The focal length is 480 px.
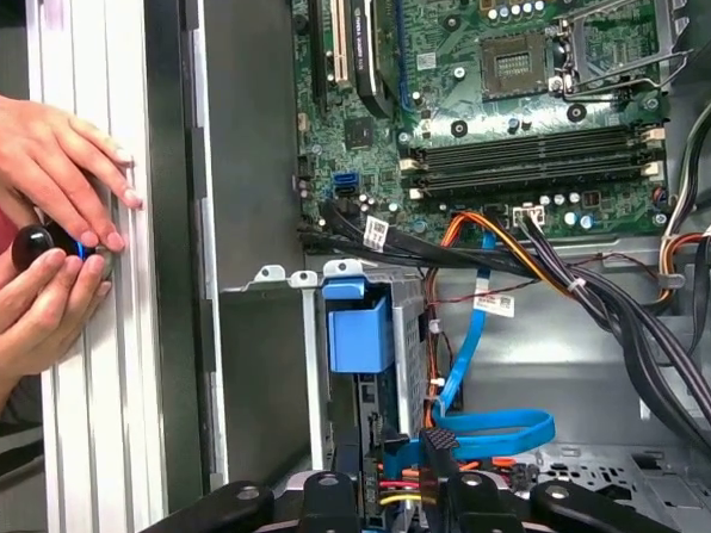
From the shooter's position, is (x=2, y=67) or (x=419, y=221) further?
(x=2, y=67)

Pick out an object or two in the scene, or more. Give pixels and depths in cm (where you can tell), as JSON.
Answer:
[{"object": "blue data cable", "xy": [489, 428]}, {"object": "disk", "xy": [354, 334], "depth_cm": 19.9}]

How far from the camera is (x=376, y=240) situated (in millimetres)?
272

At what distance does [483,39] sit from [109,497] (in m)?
0.496

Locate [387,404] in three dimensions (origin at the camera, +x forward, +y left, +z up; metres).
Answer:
(0.205, -0.014, -0.060)

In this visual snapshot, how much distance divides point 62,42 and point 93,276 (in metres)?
0.237

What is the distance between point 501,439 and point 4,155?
17.24 inches

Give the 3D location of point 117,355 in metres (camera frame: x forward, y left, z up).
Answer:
(0.434, 0.218, -0.082)

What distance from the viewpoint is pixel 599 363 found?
315mm

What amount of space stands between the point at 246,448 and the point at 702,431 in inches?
8.38

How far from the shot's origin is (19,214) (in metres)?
0.413

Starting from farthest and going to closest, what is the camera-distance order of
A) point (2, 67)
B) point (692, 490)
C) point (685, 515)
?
1. point (2, 67)
2. point (692, 490)
3. point (685, 515)

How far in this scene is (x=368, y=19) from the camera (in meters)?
0.273

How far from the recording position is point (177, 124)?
0.678 feet

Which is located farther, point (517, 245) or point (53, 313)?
point (53, 313)

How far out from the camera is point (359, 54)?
274 millimetres

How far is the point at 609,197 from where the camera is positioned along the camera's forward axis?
0.297m

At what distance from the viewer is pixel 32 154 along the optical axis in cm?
40.1
